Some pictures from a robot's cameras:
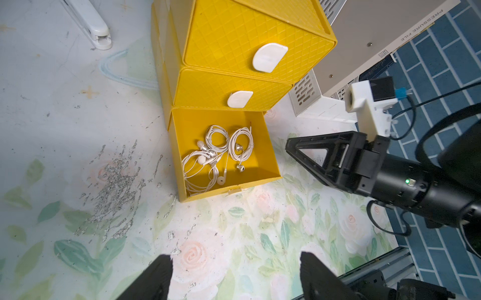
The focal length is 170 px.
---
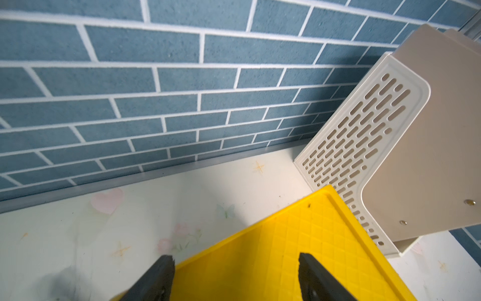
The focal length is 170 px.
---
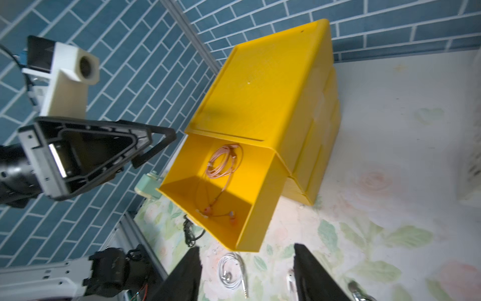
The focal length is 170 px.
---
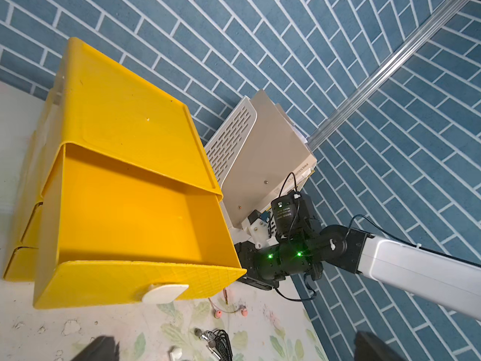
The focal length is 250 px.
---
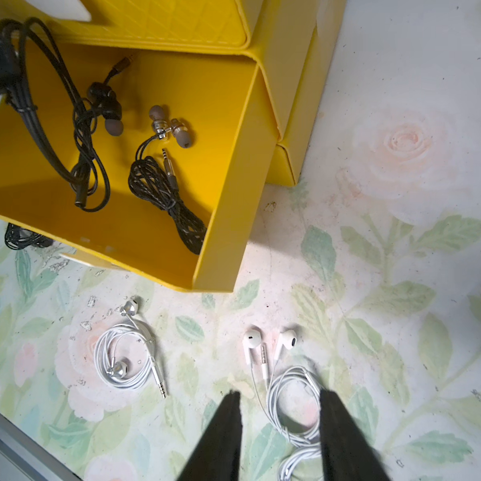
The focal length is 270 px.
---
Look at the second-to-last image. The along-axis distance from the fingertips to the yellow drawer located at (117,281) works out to 87 mm.
